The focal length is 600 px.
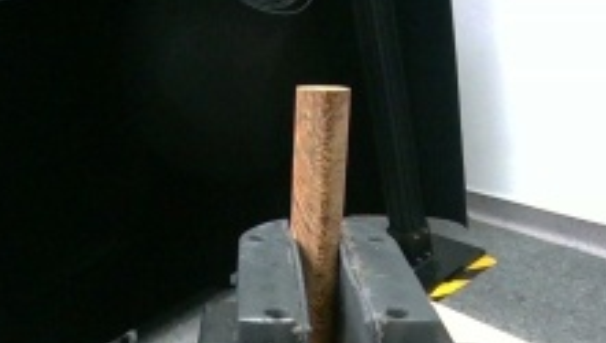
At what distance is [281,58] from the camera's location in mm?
1617

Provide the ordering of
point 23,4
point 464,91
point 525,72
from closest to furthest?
point 23,4 → point 525,72 → point 464,91

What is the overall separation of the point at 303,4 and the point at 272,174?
460mm

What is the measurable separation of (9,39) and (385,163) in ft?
3.191

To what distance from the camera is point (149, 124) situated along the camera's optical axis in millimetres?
1445

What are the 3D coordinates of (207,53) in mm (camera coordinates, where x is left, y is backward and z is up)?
(239, -1489, 287)

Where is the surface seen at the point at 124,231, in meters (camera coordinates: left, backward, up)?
(0.451, -1.469, -0.152)

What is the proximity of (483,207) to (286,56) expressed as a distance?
83.2 cm

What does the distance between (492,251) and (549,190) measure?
0.770 ft

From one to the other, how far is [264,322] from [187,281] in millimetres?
1605

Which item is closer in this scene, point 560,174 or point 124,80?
point 124,80

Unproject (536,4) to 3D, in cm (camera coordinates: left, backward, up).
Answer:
(-58.1, -158.6, 41.5)

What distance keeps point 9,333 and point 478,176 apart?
1458 mm

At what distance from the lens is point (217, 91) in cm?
153.1

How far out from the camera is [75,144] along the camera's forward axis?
1344mm

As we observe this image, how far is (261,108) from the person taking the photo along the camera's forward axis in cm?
162.1

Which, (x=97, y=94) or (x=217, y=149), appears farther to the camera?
(x=217, y=149)

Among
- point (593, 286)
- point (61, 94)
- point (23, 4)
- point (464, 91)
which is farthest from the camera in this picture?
point (464, 91)

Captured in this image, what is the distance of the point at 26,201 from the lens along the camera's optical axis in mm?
1303

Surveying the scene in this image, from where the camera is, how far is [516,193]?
1.868m

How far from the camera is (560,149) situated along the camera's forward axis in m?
1.688

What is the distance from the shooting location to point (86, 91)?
52.48 inches

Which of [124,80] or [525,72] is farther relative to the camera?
[525,72]
